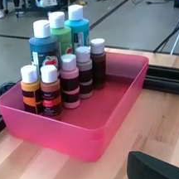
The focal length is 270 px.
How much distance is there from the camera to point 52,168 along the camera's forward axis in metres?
0.383

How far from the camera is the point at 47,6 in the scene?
410.5 centimetres

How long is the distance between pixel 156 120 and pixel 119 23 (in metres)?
3.280

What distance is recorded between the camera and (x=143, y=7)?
13.825 feet

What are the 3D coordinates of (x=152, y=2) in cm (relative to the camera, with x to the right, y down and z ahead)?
(89.7, -128.4, 438.6)

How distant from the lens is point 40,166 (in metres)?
0.387

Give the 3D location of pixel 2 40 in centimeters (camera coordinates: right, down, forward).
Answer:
(-109.4, -62.0, 332.0)

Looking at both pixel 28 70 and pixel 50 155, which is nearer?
pixel 50 155

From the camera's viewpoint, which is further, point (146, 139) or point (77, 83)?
point (77, 83)

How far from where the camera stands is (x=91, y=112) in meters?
0.505

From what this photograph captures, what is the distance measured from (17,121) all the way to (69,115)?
0.111m

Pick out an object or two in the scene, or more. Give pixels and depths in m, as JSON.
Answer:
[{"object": "flat pink tray", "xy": [96, 132], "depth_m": 0.358}, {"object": "small white-capped paint bottles", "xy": [70, 81], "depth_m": 0.488}]

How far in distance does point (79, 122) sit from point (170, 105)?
17.0 cm

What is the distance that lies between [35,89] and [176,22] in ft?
11.050

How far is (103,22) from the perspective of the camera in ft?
12.167

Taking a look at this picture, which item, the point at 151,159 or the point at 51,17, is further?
the point at 51,17

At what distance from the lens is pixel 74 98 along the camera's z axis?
50.5 centimetres

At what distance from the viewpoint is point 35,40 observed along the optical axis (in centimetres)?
45.1
